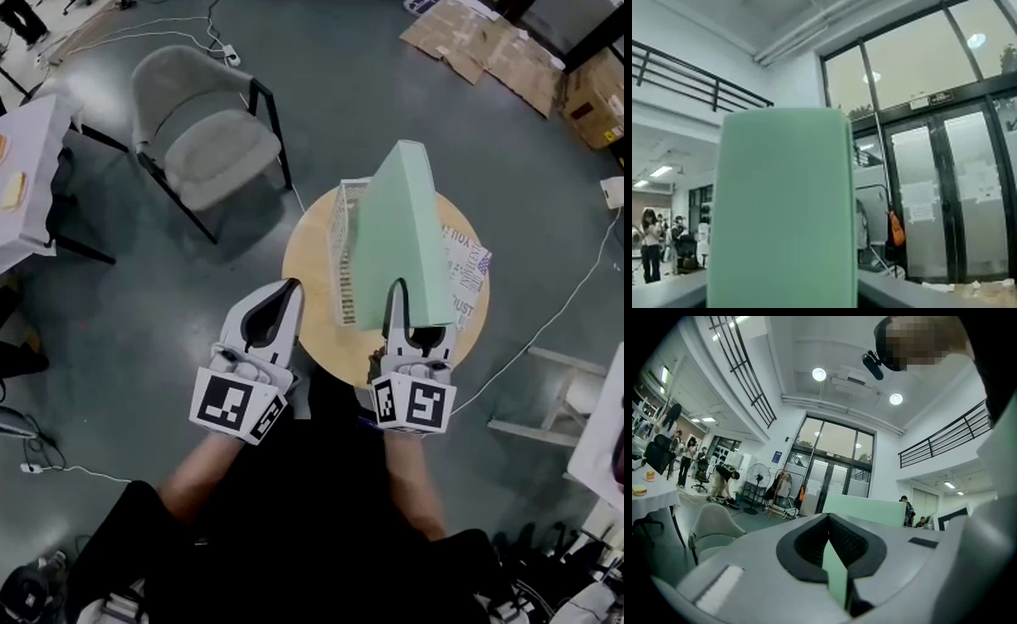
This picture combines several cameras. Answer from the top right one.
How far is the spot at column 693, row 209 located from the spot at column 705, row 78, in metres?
~4.17 meters.
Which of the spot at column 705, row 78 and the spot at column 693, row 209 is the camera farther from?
The spot at column 693, row 209.
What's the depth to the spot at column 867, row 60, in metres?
~3.64 meters.
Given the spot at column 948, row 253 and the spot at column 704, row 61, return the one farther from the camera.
The spot at column 704, row 61.
